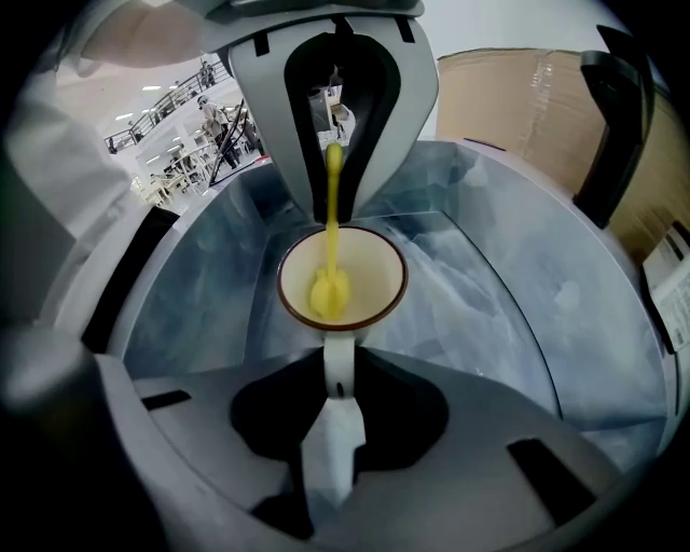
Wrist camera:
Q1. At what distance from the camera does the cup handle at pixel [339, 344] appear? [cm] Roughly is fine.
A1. 9

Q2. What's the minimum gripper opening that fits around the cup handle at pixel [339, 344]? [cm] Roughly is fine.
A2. 2

